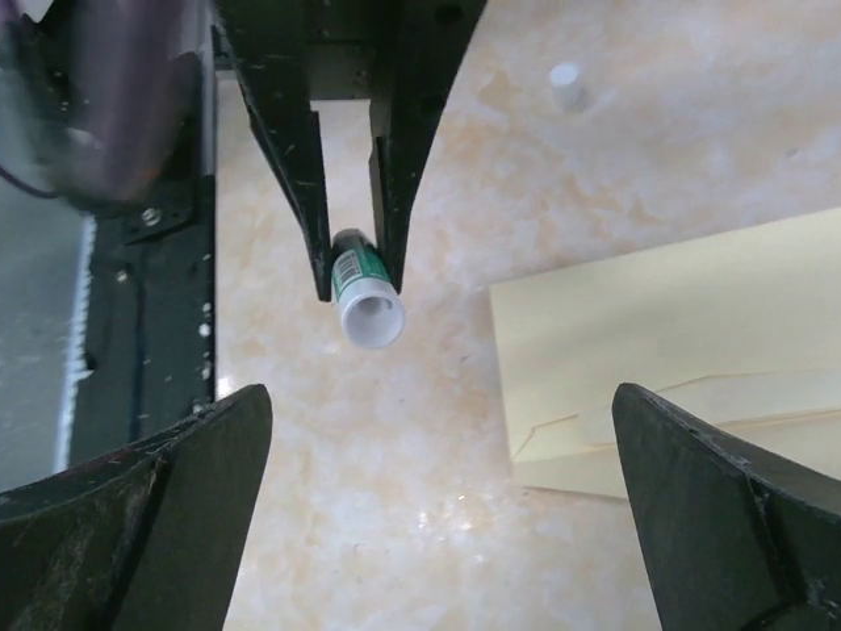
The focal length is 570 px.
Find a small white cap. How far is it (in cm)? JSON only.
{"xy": [373, 318], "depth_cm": 17.7}
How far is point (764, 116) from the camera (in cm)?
34.6
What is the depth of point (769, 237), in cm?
31.8
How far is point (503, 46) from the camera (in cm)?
43.2
